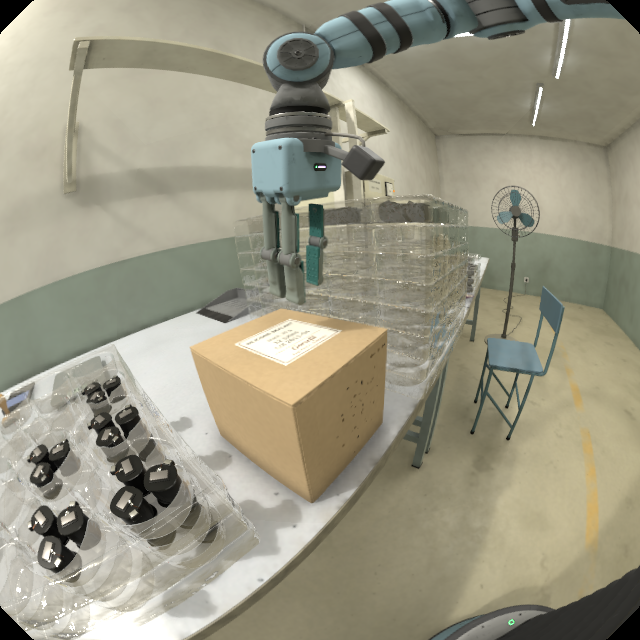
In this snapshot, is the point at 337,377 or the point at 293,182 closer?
the point at 293,182

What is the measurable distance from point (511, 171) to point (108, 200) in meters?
4.818

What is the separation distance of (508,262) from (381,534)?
4.324 meters

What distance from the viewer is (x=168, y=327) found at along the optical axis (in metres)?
0.813

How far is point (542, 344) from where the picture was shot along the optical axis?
1.867 meters

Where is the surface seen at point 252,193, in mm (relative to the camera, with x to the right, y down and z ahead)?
(-326, -612, 1120)

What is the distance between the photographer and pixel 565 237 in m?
2.614

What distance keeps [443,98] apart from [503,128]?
1.413 metres

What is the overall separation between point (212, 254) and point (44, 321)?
74.9 cm

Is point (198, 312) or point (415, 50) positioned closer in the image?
point (198, 312)

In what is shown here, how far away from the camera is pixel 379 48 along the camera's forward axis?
0.452ft

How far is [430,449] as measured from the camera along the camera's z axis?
1116mm

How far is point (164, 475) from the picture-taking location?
0.153 metres

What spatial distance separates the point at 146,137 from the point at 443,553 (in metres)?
1.925

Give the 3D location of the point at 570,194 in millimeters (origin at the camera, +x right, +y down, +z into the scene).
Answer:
(3887, -1948, 2309)

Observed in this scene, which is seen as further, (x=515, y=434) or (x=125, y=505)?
(x=515, y=434)

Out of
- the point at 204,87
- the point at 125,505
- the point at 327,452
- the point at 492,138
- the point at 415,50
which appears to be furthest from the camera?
the point at 492,138

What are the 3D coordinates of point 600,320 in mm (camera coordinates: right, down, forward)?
(3949, 7, 2090)

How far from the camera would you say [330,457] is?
240 millimetres

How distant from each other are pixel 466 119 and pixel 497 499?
4276 mm

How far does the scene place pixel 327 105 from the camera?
0.569 feet

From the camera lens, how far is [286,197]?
20.3 centimetres

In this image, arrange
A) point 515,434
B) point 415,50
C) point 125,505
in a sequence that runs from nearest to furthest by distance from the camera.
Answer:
point 125,505, point 515,434, point 415,50
